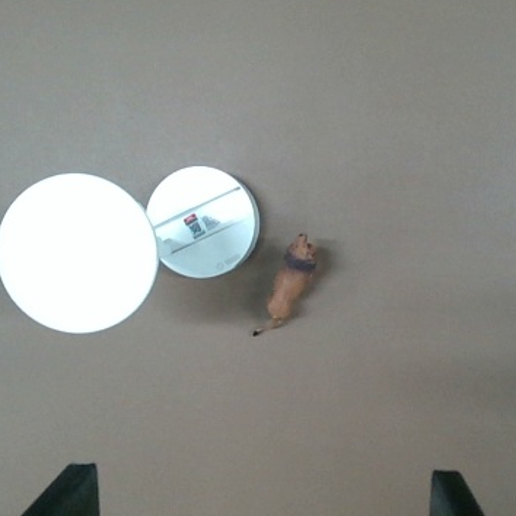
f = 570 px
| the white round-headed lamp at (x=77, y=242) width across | 11.6 centimeters |
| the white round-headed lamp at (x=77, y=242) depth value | 41.3 centimeters |
